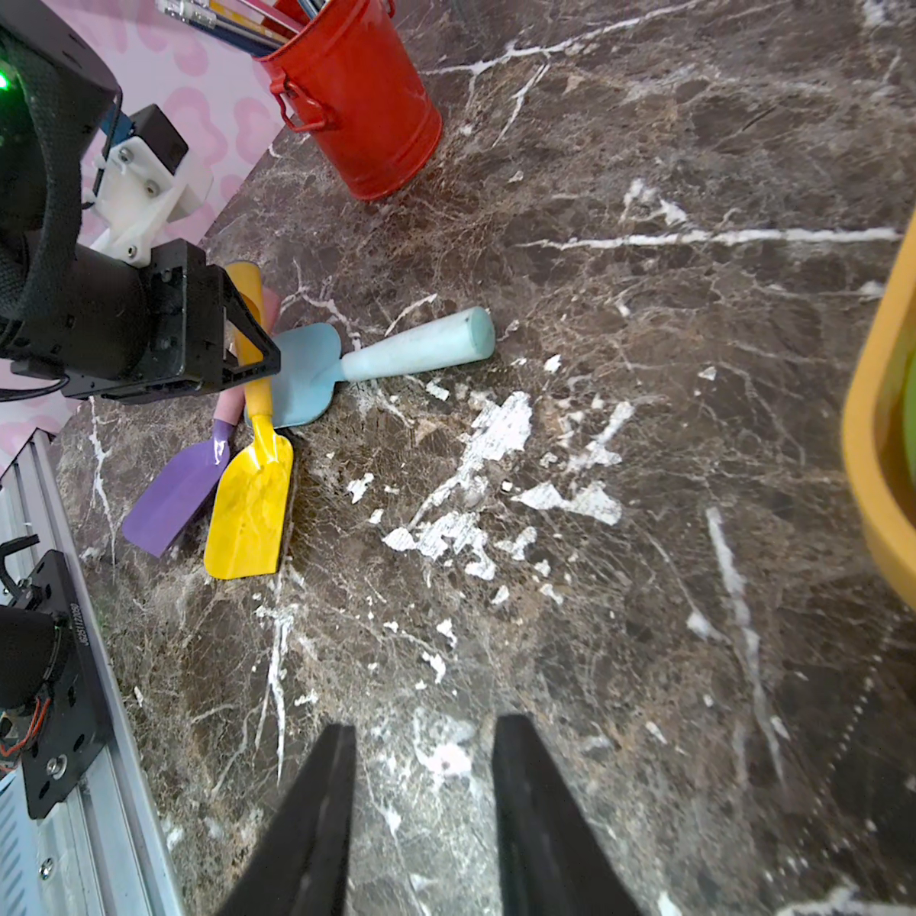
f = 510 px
Prompt: If a scanner moves across this frame right to left, which of the yellow shovel at 244,542 or the pale blue shovel at 457,338 gets scanned earlier?
Response: the pale blue shovel

Prompt: A gripper sweeps horizontally across the image from the left edge to the right edge. Which does it pass first, the pale blue shovel at 457,338 or the yellow shovel at 244,542?
Response: the yellow shovel

